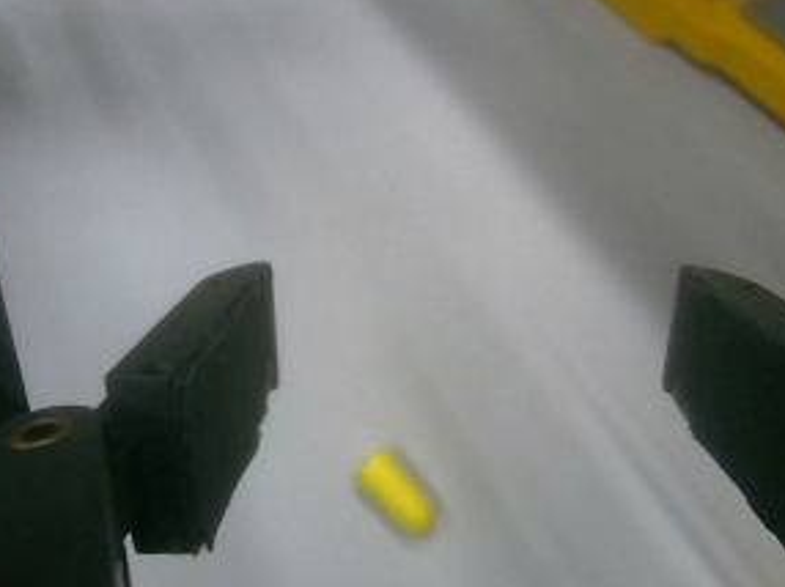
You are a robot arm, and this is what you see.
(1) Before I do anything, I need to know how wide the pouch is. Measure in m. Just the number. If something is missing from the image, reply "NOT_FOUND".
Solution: NOT_FOUND
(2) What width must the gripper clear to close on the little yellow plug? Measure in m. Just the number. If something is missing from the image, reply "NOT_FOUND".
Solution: 0.012
